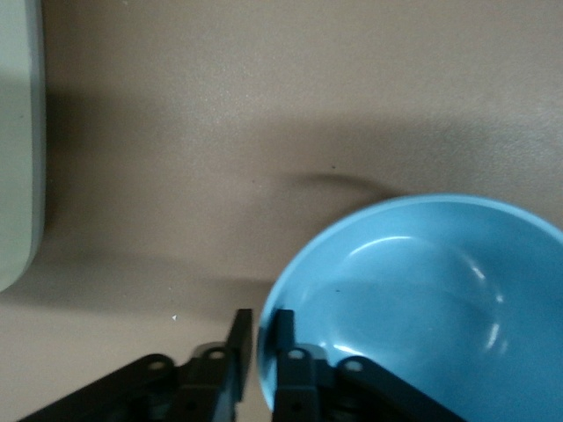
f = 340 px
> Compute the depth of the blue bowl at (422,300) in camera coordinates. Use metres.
0.170
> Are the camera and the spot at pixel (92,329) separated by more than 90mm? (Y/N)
Y
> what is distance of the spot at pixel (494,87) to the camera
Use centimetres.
15.6
